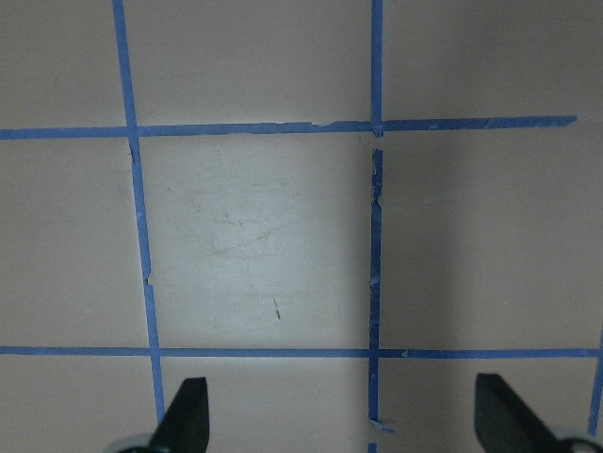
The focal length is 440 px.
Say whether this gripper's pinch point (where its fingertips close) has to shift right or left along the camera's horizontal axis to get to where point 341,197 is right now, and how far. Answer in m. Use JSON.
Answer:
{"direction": "right", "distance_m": 0.025}

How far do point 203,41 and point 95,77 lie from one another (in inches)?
4.42

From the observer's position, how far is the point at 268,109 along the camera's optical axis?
0.42 meters

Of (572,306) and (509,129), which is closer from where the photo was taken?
(509,129)

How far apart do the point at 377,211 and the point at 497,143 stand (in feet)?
0.43

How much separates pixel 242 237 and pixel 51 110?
0.23 m

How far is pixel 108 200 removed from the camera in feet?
1.47

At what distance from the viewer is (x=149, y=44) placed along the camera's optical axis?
412 millimetres

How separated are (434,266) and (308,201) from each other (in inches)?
5.73

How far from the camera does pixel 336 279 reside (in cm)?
45.6

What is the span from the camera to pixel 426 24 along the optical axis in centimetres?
39.7

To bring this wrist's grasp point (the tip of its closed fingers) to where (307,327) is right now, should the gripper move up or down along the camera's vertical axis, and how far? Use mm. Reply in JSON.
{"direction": "down", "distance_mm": 50}

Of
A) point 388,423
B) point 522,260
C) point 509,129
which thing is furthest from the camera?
point 388,423

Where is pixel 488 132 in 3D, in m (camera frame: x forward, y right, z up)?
(0.416, 0.175, 0.091)

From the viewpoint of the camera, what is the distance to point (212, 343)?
480 millimetres

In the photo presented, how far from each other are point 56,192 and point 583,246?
538 millimetres

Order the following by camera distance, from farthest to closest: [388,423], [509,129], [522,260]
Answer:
[388,423]
[522,260]
[509,129]

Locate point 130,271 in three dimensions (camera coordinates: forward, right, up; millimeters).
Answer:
(465, -185, -46)

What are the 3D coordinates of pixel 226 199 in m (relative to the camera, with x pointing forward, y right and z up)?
(0.442, -0.078, 0.029)

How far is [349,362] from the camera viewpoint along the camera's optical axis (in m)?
0.48

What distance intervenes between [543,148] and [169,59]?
366mm

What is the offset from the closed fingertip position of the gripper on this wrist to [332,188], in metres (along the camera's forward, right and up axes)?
(0.275, 0.016, 0.097)

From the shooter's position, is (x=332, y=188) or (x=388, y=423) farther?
(x=388, y=423)

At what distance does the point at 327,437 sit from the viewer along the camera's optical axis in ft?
1.64

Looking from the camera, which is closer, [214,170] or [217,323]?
[214,170]

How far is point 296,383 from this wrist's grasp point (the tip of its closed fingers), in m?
0.35

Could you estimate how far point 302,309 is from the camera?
466 millimetres
